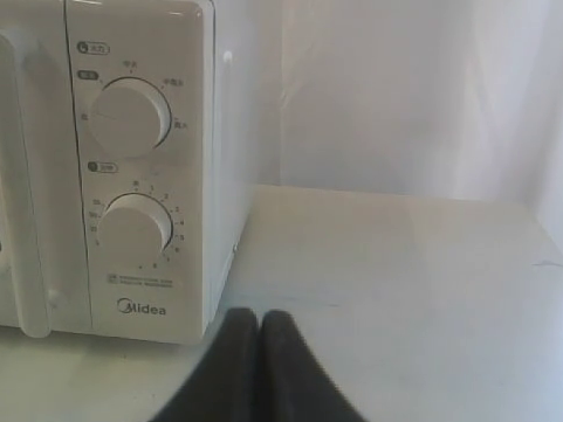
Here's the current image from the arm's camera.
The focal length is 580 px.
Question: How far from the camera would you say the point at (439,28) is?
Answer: The camera is 69.7 centimeters from the point at (439,28).

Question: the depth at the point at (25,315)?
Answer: The depth is 39.6 centimeters.

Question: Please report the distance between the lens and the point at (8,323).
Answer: Roughly 41.2 centimeters from the viewpoint.

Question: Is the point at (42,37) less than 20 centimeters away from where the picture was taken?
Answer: no

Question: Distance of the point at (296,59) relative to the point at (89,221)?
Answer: It's about 43.6 centimeters.

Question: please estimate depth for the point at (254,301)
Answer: Depth: 50.2 centimeters.

